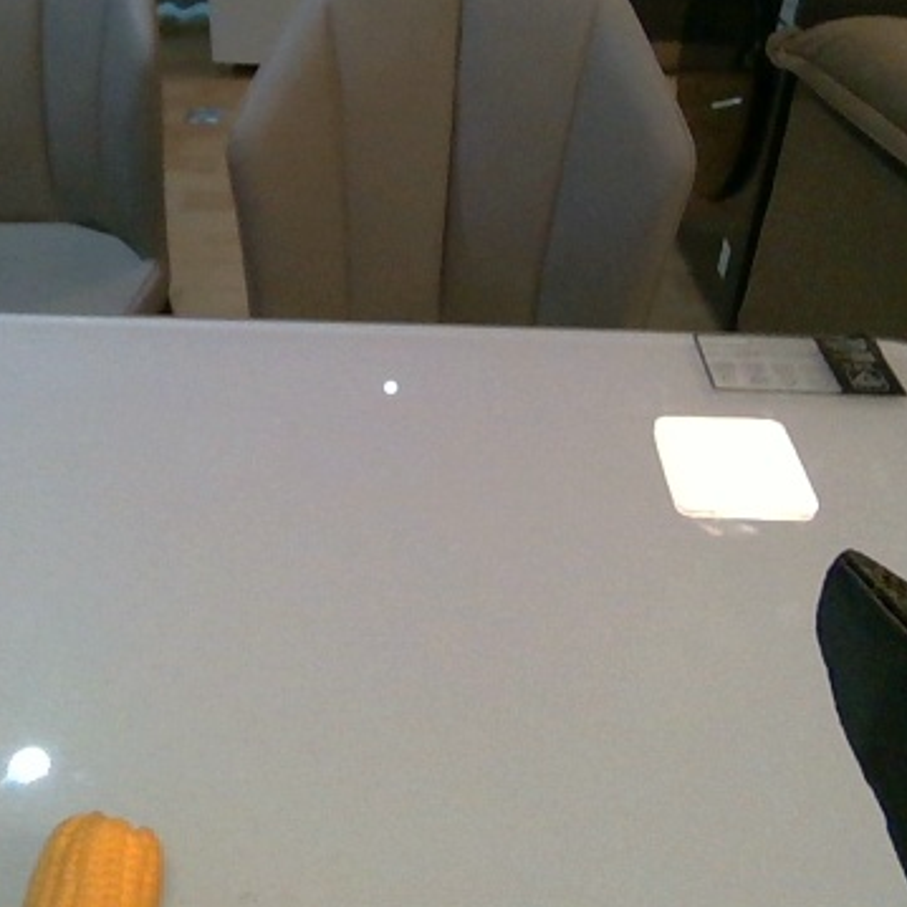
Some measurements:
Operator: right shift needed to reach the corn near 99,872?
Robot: no
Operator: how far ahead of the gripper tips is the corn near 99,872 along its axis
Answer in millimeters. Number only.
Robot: 152
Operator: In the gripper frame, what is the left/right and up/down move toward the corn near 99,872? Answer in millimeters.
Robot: 92 left and 288 down
